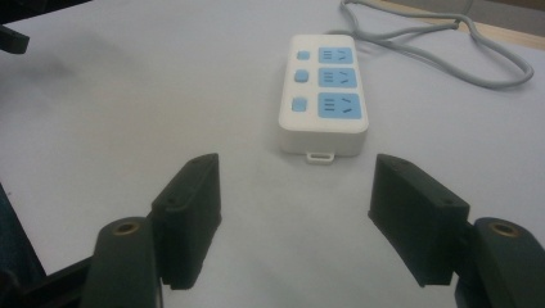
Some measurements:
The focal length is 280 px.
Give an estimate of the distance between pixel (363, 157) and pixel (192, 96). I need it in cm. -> 19 centimeters.
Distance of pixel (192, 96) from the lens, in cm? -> 30 centimeters.
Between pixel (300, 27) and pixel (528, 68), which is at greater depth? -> Pixel (300, 27).
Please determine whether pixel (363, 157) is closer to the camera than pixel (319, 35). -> Yes.
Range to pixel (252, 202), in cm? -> 21 centimeters.
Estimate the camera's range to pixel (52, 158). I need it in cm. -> 25 centimeters.
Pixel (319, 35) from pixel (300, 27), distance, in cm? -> 9 centimeters.
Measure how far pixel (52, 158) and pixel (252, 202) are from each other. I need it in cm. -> 19 centimeters.
